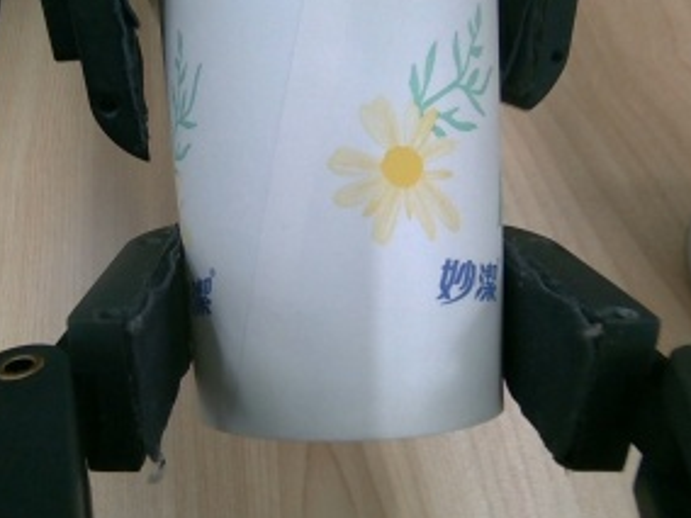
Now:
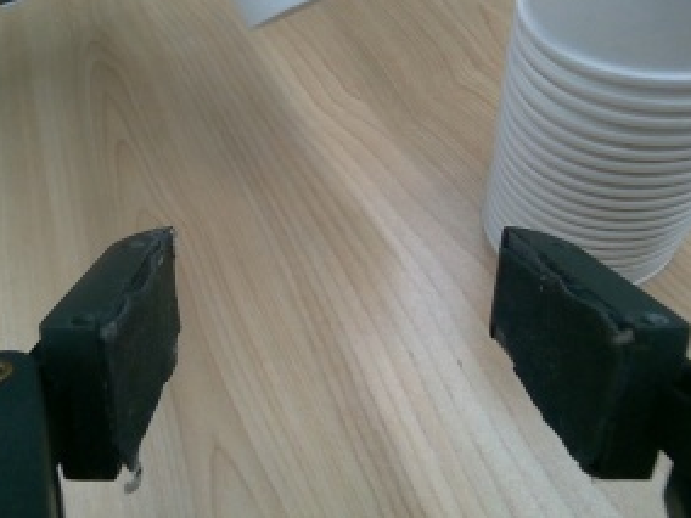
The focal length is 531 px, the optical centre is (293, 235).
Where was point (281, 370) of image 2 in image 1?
hidden
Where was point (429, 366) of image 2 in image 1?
hidden
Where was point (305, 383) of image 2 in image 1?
hidden
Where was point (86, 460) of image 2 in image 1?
on the gripper
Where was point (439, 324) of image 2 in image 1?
hidden
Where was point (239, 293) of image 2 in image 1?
hidden
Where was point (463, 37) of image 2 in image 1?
out of view
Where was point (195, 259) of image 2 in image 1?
hidden
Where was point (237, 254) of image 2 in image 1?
hidden
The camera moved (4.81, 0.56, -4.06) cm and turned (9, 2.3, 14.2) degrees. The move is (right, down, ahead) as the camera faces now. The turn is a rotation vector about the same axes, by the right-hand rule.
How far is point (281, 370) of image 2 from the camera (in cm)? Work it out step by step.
Match in image 1: hidden, so can't triangulate
Depth by eye ≈ 20.7 cm
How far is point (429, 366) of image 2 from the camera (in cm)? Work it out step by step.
Match in image 1: hidden, so can't triangulate
Depth by eye ≈ 19.7 cm
